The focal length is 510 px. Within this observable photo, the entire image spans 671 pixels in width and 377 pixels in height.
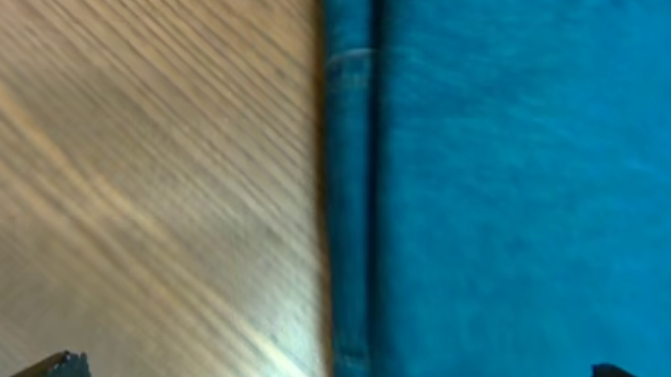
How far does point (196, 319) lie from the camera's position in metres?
0.232

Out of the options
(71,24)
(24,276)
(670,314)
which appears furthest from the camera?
(670,314)

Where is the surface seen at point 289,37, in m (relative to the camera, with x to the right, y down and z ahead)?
(-0.024, -0.078, 0.267)

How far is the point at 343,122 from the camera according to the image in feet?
0.791

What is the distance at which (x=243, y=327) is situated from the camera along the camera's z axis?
9.38 inches

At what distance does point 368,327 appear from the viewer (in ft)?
0.731

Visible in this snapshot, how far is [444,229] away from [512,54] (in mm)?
92

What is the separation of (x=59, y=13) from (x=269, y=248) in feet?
0.470

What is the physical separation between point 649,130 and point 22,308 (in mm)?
309

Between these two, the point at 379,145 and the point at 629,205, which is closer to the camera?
the point at 379,145

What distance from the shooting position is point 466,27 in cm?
24.0

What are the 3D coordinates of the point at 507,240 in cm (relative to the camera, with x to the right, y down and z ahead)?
(7.8, 2.4, 23.1)

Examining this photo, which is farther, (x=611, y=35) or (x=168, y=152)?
(x=611, y=35)

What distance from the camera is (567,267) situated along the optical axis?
0.776ft

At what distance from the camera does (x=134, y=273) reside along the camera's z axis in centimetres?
22.6

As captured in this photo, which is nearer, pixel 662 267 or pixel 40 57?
pixel 40 57

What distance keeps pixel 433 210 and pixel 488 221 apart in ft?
0.090

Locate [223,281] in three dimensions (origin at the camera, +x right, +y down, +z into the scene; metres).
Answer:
(-0.052, 0.044, 0.238)

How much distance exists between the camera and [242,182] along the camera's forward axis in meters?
0.248

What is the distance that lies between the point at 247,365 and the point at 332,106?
0.129 m

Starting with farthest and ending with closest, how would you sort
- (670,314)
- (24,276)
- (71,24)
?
1. (670,314)
2. (71,24)
3. (24,276)

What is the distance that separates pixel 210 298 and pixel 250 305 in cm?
1.9

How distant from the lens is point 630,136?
261mm
